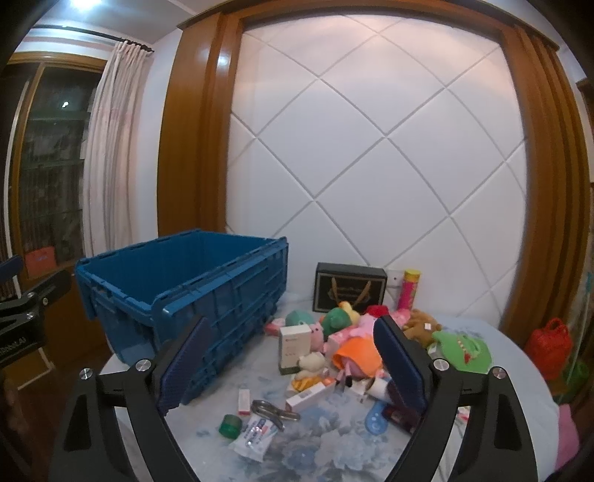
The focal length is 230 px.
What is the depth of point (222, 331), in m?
0.446
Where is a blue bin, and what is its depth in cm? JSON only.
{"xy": [143, 290], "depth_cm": 63.5}
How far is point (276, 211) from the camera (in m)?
1.046
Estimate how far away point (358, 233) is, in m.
0.947
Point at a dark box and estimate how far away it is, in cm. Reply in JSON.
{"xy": [351, 278], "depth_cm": 83.9}
